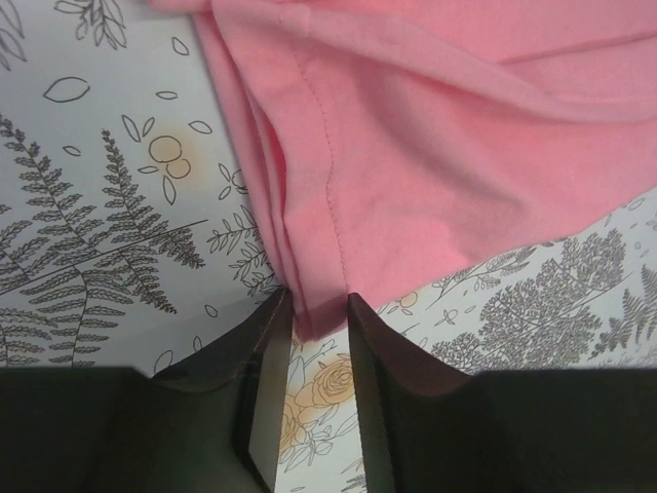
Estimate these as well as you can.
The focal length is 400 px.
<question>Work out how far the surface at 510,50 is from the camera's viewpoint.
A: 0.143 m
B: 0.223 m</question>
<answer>A</answer>
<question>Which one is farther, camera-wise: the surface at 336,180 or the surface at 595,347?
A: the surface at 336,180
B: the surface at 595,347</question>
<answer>B</answer>
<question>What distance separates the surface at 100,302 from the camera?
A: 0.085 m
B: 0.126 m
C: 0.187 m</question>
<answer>B</answer>
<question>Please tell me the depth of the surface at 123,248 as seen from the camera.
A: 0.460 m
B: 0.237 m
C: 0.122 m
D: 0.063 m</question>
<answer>C</answer>
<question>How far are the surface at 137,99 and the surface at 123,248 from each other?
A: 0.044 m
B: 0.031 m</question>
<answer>A</answer>
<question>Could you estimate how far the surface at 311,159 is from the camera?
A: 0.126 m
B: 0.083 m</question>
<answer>A</answer>
